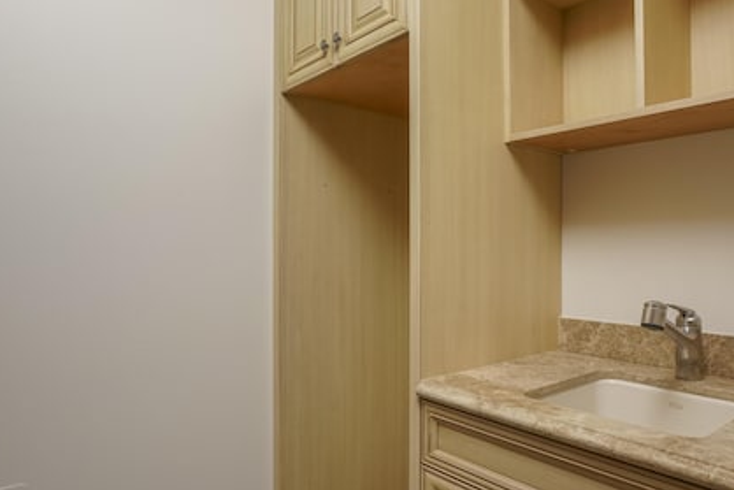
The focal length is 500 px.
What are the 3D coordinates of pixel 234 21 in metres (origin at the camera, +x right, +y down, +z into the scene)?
(-0.45, -0.74, 1.66)

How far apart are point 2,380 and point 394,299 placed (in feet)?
4.37

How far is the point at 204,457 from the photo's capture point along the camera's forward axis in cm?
159

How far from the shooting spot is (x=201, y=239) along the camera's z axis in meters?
1.58

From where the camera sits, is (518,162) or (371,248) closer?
(518,162)

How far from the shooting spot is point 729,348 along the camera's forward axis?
4.31 feet

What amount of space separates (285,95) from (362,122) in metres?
0.35

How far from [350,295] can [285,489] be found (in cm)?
72

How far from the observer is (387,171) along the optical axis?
2037 mm

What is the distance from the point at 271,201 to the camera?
174 centimetres

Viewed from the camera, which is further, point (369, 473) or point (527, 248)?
point (369, 473)

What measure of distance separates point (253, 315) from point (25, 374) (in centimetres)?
67

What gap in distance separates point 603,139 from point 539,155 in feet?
0.62

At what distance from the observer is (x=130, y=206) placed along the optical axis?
1.44 metres

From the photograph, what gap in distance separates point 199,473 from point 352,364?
2.11 feet

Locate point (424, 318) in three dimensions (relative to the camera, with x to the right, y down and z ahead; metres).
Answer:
(0.14, 0.19, 1.28)

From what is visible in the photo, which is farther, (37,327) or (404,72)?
(404,72)

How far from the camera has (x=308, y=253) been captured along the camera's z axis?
1778 mm

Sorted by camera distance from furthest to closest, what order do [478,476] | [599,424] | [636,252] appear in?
1. [636,252]
2. [478,476]
3. [599,424]

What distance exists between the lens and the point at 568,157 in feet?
5.36

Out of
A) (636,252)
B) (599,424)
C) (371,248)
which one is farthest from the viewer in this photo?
(371,248)

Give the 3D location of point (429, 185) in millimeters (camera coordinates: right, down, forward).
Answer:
(157, -152, 1292)

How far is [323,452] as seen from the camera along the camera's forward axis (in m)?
1.83
